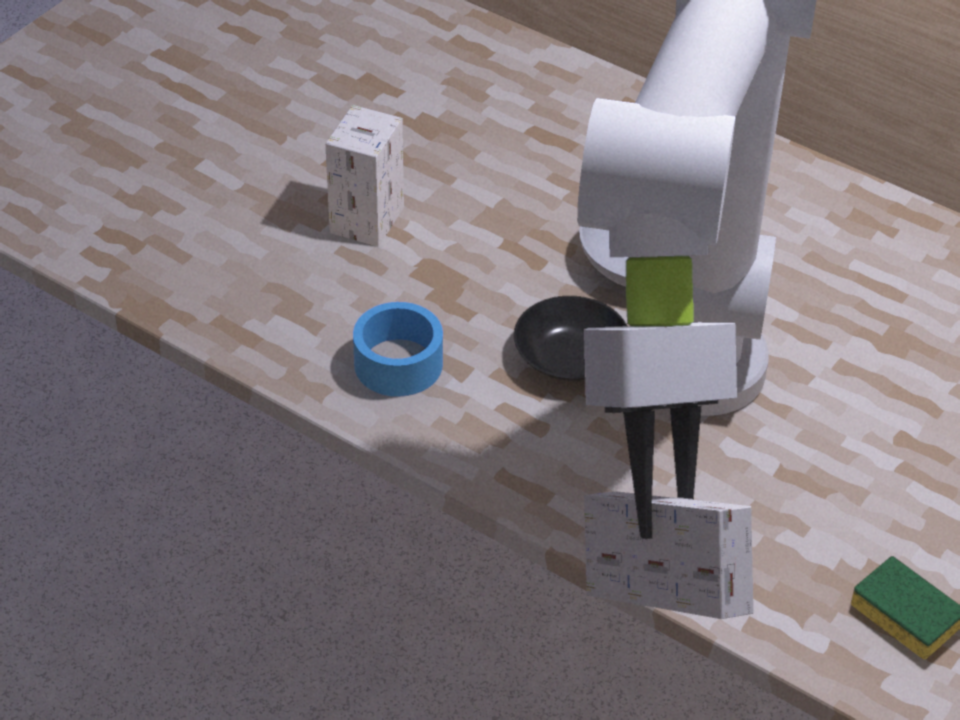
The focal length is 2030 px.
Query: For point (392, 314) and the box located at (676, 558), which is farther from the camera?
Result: point (392, 314)
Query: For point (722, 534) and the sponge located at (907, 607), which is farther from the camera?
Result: sponge located at (907, 607)
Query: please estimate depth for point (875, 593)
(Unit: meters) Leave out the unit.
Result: 1.96
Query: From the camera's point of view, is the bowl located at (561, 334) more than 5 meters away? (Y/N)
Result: N
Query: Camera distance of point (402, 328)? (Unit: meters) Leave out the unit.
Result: 2.21
